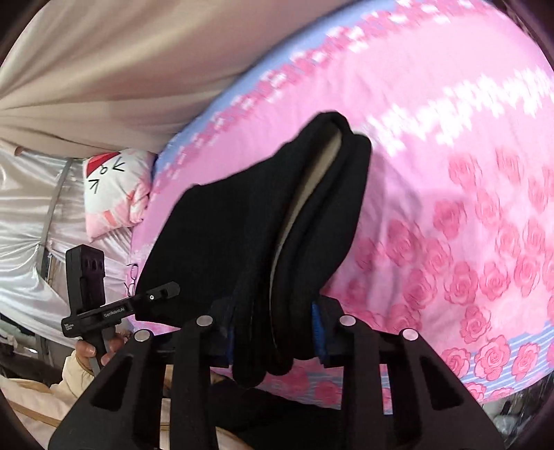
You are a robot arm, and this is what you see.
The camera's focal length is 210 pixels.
- Is the spot at 230,325 at less than 4.6 centimeters from the camera? (yes/no)
- No.
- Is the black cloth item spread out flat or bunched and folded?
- The black cloth item is bunched and folded over itself.
- What depth does the camera see the spot at 281,73 at? A rough figure will do.
- About 39 centimeters.
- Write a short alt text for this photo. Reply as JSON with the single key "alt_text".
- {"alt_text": "A wide-angle view of a gripper over a black cloth item lying on a pink rose-patterned sheet"}
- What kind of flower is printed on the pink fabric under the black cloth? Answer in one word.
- Roses
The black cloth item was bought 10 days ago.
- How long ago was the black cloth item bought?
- 10 days ago
- What is the depth value of the pillow near 114,190? A rough figure will do.
- About 69 centimeters.
